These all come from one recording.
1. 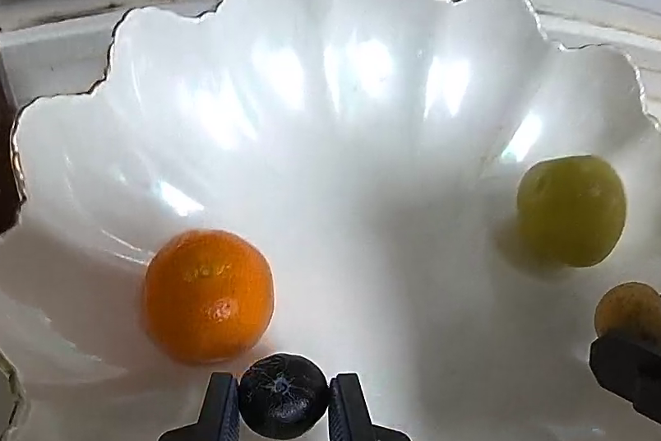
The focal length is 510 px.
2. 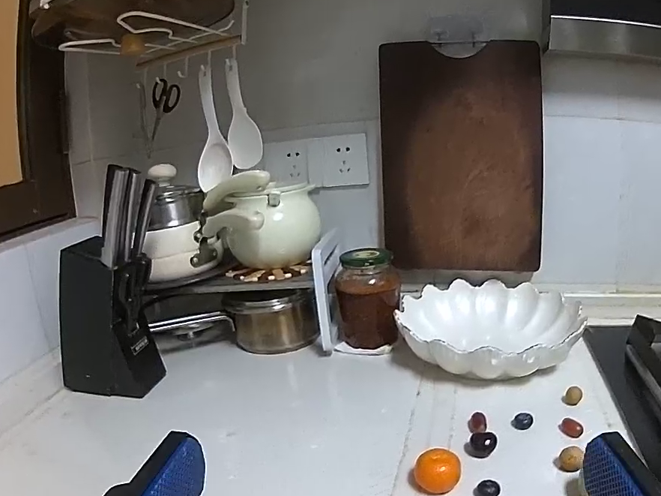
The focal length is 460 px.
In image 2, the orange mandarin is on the right.
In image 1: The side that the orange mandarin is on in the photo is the left.
